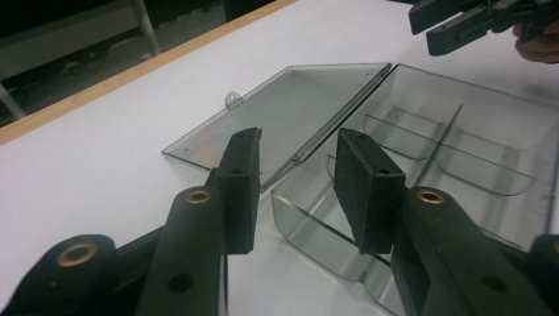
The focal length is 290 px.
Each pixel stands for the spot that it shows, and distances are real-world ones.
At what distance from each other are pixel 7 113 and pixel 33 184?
1.534m

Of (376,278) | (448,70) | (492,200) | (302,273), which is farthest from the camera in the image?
(448,70)

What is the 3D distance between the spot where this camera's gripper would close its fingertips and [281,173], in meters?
0.059

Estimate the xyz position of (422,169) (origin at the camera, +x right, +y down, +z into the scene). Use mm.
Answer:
(112, 9, 224)

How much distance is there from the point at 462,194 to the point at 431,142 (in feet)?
0.170

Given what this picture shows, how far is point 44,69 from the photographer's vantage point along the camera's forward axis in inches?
65.21

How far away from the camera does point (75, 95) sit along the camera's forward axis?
0.359m

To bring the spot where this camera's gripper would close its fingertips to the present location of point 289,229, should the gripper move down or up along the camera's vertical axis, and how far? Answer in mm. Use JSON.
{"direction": "down", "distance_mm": 41}

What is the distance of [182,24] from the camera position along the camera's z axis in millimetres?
2077

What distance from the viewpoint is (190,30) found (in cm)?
200.4

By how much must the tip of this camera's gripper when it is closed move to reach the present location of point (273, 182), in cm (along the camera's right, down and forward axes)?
(-1.3, 1.2, 5.6)

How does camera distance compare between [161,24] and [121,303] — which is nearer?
[121,303]

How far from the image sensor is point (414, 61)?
0.351 m

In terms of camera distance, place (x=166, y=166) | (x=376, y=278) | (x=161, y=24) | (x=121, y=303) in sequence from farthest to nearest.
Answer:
(x=161, y=24), (x=166, y=166), (x=376, y=278), (x=121, y=303)

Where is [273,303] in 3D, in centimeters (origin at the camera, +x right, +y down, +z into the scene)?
(-0.3, 8.2, 16.0)

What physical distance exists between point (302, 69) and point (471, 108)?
0.603 ft

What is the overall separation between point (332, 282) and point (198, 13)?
244.9cm

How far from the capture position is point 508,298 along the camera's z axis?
4.4cm

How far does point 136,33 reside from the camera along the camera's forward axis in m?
1.981

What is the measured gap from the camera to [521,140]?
0.230 metres

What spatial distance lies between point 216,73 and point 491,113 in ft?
0.924

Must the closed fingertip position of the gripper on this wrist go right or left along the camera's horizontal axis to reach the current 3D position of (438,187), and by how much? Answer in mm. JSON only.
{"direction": "right", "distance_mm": 107}

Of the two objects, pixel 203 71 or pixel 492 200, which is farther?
pixel 203 71

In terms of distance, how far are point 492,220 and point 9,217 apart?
13.36 inches

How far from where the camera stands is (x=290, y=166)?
6.78 inches

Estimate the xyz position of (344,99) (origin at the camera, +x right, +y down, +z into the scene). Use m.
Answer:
(0.067, -0.061, 0.297)

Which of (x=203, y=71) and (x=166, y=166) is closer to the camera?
(x=166, y=166)
